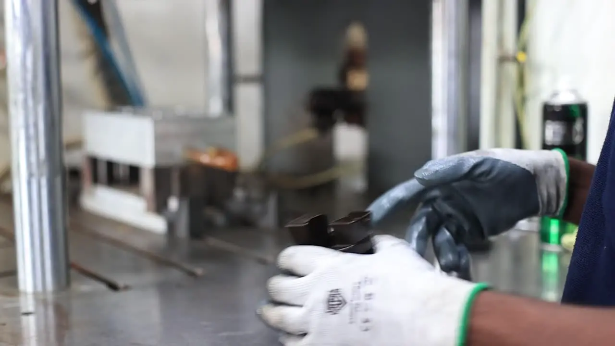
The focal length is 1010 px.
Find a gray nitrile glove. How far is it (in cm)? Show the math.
Pixel: (476, 199)
Edge pixels: (375, 223), (567, 171)
Size in pixels = √((567 − 375)² + (223 − 171)²) = 199 px
Real size ≈ 21.6 cm
Depth = focal length × real size ÷ size in pixels = 1010 × 21.6 ÷ 199 = 109.6 cm
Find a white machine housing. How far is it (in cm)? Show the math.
Pixel: (144, 153)
Edge pixels: (80, 199), (231, 116)
Size in pixels = √((231 − 80)² + (199 − 116)²) = 172 px
Real size ≈ 26.5 cm
Depth = focal length × real size ÷ size in pixels = 1010 × 26.5 ÷ 172 = 155.6 cm
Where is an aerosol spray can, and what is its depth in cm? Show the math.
Pixel: (565, 140)
Edge pixels: (555, 247), (568, 80)
Size in pixels = √((568 − 555)² + (247 − 80)²) = 168 px
Real size ≈ 23.5 cm
Depth = focal length × real size ÷ size in pixels = 1010 × 23.5 ÷ 168 = 141.3 cm
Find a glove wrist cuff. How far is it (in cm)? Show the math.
Pixel: (566, 184)
Edge pixels: (561, 218), (563, 151)
Size in pixels = √((563 − 561)² + (218 − 151)²) = 67 px
Real size ≈ 7.5 cm
Depth = focal length × real size ÷ size in pixels = 1010 × 7.5 ÷ 67 = 113.1 cm
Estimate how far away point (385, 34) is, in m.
1.799
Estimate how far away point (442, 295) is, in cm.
88.4
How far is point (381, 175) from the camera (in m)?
1.826
